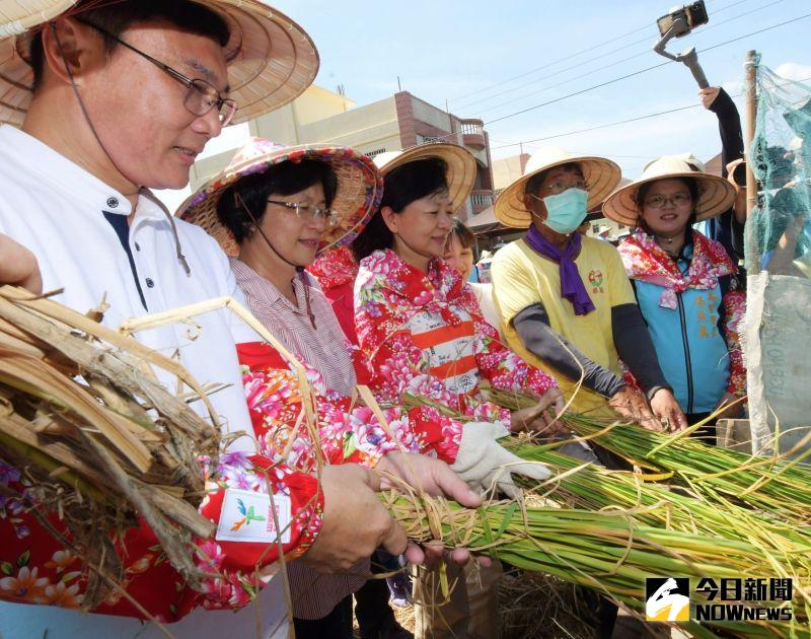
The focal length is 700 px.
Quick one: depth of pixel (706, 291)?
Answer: Approximately 2.056 m
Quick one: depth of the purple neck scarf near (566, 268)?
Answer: Approximately 1.959 m
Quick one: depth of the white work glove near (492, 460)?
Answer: Approximately 1.252 m
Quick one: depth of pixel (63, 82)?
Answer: Approximately 1.023 m
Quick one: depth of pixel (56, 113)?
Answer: Approximately 1.022 m
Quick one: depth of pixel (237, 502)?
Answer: Approximately 0.862 m
